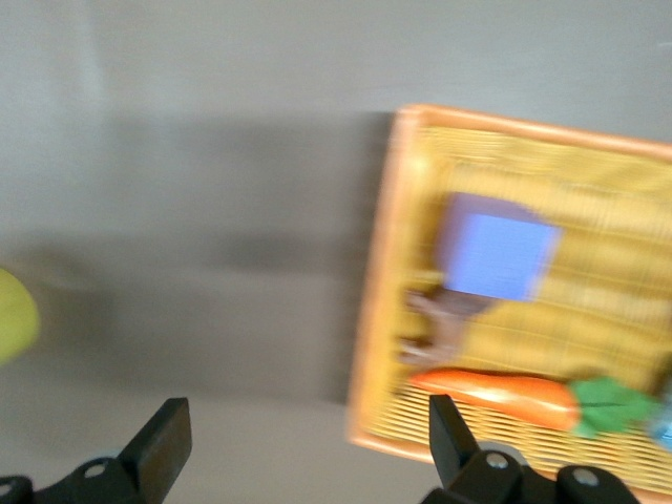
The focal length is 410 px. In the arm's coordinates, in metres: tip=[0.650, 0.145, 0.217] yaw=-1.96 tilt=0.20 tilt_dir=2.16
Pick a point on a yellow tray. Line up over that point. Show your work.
Yellow tray: pixel (382, 273)
Spot straight below the gripper: (350, 254)
Gap right in the image: about 0.029 m
Gap up in the image: about 0.005 m, ignoring height (the point only appears below the landing spot because of the viewpoint)
Image right, in the arm's axes = (cos(yaw), sin(yaw)) = (cos(-1.96), sin(-1.96)) = (-0.379, -0.925)
Image up, in the arm's axes = (-sin(yaw), cos(yaw)) = (0.925, -0.379)
Move = gap right * image right + gap up * image up = 0.029 * (-0.379, -0.925) + 0.005 * (0.925, -0.379) = (-0.006, -0.029) m
Goal = tip + move = (0.650, 0.145) + (-0.006, -0.029) = (0.644, 0.116) m
Length of the move = sqrt((-0.006)^2 + (-0.029)^2) = 0.030 m
Lined up already (within 0.02 m)? 0.030 >= 0.02, so no
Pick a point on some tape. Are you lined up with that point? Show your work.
Tape: pixel (12, 316)
Spot straight below the gripper: (350, 254)
Gap right in the image: about -0.332 m
Gap up in the image: about -0.061 m
Image right, in the arm's axes = (cos(yaw), sin(yaw)) = (cos(-1.96), sin(-1.96)) = (-0.379, -0.925)
Image up, in the arm's axes = (-sin(yaw), cos(yaw)) = (0.925, -0.379)
Move = gap right * image right + gap up * image up = -0.332 * (-0.379, -0.925) + (-0.061) * (0.925, -0.379) = (0.069, 0.330) m
Goal = tip + move = (0.650, 0.145) + (0.069, 0.330) = (0.719, 0.475) m
Length of the move = sqrt(0.069^2 + 0.330^2) = 0.337 m
Lined up (within 0.02 m)? 0.337 >= 0.02, so no
